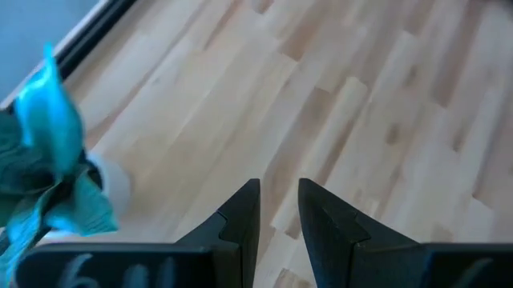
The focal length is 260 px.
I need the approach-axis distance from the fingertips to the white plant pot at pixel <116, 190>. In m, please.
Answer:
Roughly 0.174 m.
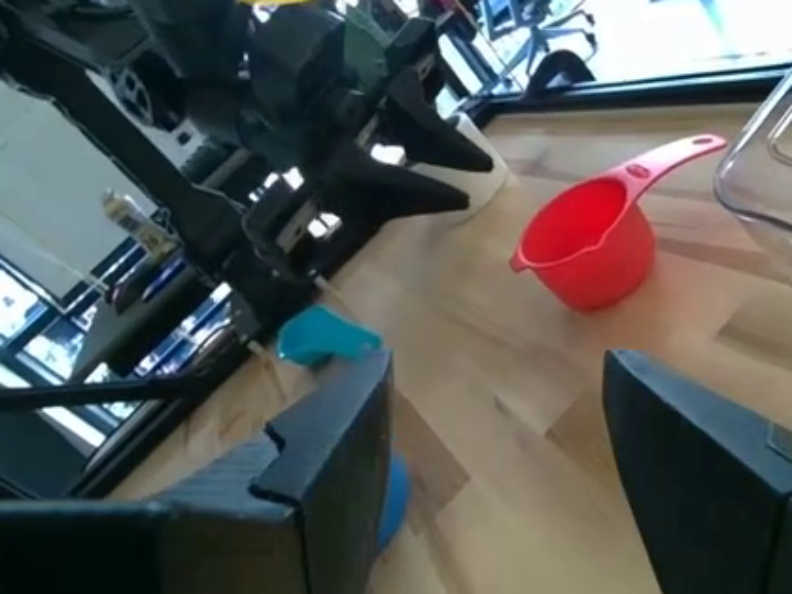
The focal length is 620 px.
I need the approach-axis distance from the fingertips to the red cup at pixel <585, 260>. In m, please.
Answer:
Roughly 0.234 m.
